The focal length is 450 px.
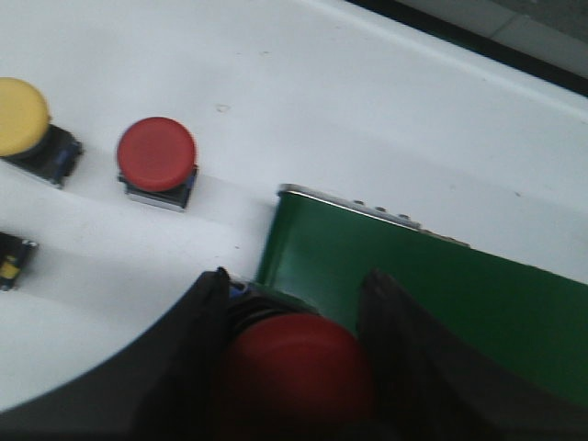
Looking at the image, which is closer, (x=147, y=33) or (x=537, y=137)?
(x=147, y=33)

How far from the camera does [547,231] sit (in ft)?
1.154

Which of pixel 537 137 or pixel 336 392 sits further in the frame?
pixel 537 137

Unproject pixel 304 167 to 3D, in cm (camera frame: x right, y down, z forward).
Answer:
(0.7, -2.3, 31.9)

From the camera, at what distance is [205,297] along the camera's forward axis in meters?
0.107

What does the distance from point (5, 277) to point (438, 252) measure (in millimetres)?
231

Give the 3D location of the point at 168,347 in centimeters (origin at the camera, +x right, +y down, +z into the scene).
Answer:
(-2.3, 2.7, 8.2)

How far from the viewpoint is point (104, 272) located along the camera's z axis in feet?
0.911

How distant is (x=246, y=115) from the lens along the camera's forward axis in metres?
0.318

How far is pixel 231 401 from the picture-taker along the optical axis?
104mm

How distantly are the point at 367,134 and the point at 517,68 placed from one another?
153mm

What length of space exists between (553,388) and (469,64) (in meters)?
0.244

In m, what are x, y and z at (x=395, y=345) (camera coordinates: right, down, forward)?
(0.022, 0.031, 0.097)

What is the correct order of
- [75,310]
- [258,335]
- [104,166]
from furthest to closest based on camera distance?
[104,166]
[75,310]
[258,335]

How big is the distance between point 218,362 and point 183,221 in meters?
0.193

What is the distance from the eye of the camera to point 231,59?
32.4 centimetres

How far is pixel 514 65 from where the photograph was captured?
0.379 meters

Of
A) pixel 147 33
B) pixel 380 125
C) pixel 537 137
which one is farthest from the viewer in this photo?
pixel 537 137

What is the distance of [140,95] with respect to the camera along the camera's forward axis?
30.4 cm

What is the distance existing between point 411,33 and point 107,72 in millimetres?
230

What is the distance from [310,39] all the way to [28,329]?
0.269m

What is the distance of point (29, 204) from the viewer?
27.6 cm

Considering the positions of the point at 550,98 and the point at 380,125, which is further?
the point at 550,98
